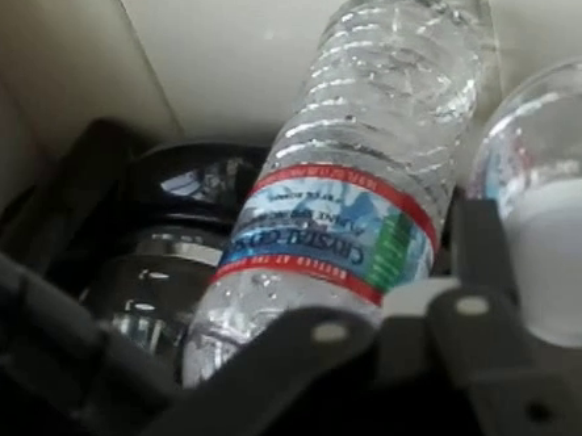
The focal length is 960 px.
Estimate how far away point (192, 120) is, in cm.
44.7
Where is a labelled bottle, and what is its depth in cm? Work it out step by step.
Pixel: (338, 225)
Opposite edges: (265, 166), (435, 244)
Apparent span = sqrt((435 - 265)**2 + (244 - 166)**2) = 187 px
Physical span ~ 5.8 cm
Depth = focal length * physical span / apparent span = 960 * 5.8 / 187 = 29.8 cm
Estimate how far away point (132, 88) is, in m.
0.441
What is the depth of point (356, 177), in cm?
28.9
